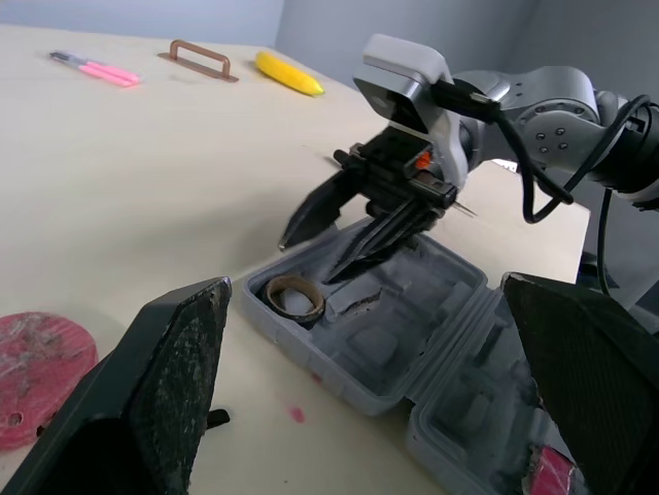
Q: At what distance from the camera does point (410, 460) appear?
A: 7.9 inches.
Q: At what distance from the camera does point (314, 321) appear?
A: 9.7 inches.
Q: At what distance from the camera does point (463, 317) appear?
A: 11.6 inches.
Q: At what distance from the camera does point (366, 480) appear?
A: 7.3 inches.
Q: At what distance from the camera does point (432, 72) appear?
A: 7.8 inches.
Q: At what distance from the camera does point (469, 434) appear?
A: 8.4 inches.
